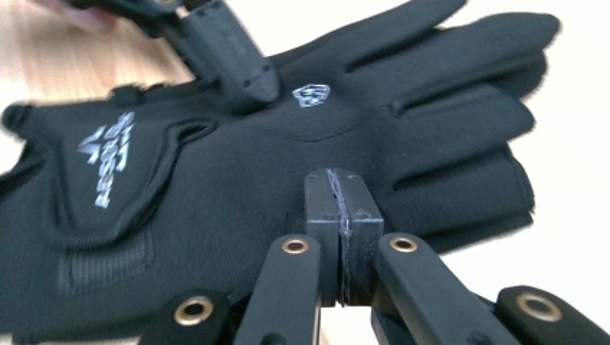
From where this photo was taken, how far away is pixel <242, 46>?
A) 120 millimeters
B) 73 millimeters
A)
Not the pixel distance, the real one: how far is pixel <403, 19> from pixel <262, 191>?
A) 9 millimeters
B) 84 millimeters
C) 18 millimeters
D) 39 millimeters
B)
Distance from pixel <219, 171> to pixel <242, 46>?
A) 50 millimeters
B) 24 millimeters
A)
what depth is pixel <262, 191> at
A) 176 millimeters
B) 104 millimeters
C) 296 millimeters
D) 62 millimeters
B)
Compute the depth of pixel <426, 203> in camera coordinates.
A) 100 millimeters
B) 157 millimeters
A)
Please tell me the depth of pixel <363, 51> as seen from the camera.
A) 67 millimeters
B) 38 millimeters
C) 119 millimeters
C)
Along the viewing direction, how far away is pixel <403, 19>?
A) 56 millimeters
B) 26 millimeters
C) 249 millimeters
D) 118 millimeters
D)
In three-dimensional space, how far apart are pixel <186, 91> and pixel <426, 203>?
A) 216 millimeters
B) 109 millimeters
B)
